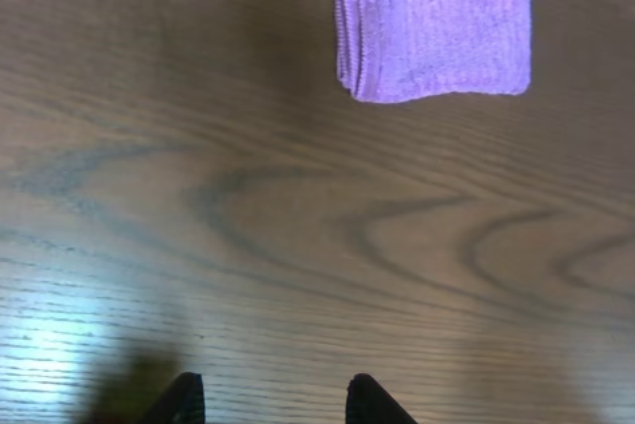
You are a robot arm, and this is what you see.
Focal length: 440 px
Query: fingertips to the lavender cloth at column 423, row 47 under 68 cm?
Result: Yes
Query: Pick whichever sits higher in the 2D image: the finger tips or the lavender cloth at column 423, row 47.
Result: The lavender cloth at column 423, row 47
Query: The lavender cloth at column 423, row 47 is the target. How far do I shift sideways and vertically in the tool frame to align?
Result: Right 10.5 cm; up 6.1 cm
